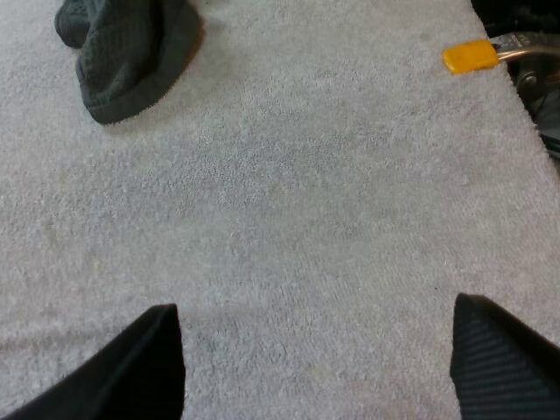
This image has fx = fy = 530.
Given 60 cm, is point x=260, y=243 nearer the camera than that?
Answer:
yep
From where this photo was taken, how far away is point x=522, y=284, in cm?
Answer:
approximately 23.8 cm
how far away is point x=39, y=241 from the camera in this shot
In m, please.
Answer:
approximately 0.319 m
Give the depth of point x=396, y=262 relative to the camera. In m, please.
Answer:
approximately 0.258 m
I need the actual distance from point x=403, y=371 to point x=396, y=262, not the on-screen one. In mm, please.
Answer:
approximately 53 mm
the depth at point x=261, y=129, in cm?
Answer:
approximately 33.4 cm
